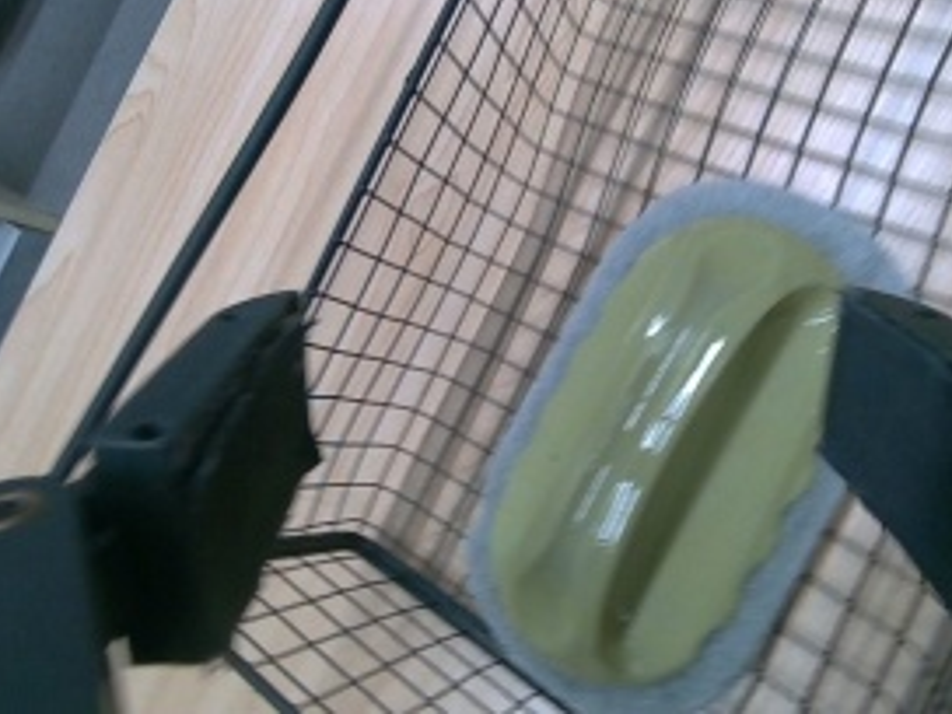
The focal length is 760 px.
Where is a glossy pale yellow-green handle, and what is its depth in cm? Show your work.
Pixel: (663, 474)
Edge pixels: (554, 664), (792, 236)
Size in the image = sqrt((792 - 554)^2 + (664 - 236)^2) = 490 px
Actual size: about 11.5 cm
Depth = focal length * actual size / size in the image = 760 * 11.5 / 490 = 17.8 cm
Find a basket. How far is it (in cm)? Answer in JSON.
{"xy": [925, 50], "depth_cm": 20.1}
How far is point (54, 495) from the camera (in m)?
0.066
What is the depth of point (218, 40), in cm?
32.5
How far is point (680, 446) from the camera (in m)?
0.167
